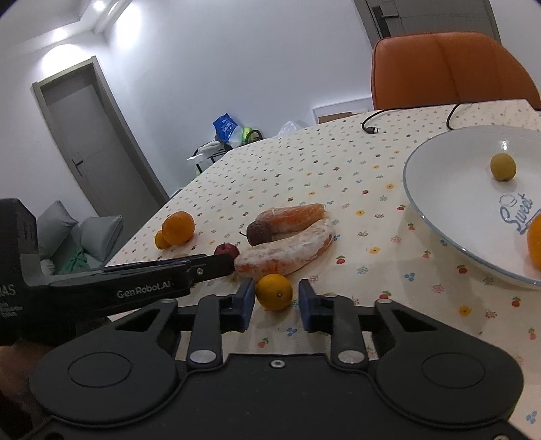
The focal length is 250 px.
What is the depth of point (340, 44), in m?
1.257
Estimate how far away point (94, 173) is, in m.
2.025
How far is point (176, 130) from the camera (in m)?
2.233
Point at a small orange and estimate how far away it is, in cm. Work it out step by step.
Position in the image: (274, 291)
Edges: (274, 273), (274, 311)
Size in the image = 311 - 273 = 38 px
Real size ≈ 2.6 cm
Distance from the camera = focal length * real size / size in the image = 250 * 2.6 / 38 = 17.1 cm
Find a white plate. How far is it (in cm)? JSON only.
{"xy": [416, 203], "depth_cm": 14.2}
